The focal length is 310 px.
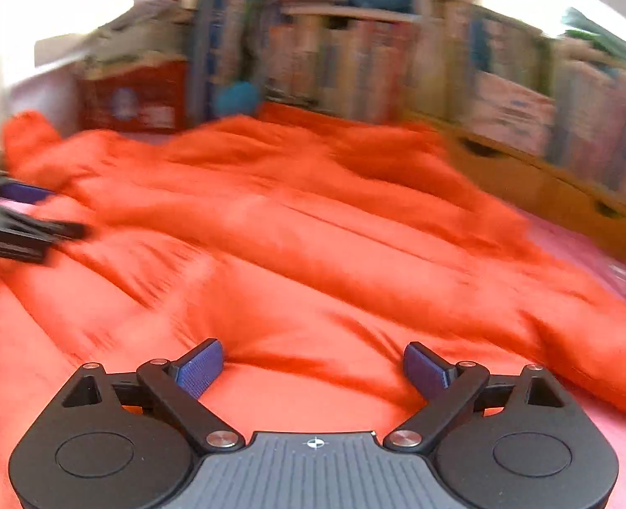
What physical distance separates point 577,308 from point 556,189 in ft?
0.94

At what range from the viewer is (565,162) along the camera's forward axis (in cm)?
32.4

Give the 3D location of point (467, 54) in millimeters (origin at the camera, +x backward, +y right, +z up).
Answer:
(-358, 231, 309)

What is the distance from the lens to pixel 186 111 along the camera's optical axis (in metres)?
0.48

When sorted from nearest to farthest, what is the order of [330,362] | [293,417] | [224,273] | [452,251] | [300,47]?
[293,417], [330,362], [224,273], [452,251], [300,47]

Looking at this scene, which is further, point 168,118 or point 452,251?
point 168,118

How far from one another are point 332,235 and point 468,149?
30.4 cm

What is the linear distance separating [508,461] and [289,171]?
0.868 ft

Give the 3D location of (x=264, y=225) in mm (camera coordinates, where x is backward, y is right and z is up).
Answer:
(-202, -32, 19)

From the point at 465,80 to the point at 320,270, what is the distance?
418mm

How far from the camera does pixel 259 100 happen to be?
445 millimetres

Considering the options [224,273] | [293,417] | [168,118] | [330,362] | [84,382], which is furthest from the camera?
[168,118]

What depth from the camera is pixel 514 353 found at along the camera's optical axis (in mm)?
133

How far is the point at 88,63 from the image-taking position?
44.9 centimetres

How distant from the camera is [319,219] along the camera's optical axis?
0.699 feet

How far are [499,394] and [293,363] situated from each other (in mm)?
81

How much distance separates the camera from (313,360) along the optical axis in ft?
0.40

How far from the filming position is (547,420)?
49 mm

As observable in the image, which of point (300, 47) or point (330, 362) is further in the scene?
point (300, 47)

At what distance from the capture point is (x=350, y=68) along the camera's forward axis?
1.376 feet

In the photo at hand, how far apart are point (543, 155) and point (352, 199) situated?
0.32 metres

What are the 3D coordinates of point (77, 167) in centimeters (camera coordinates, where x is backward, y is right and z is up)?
(-26.7, -26.5, 10.4)
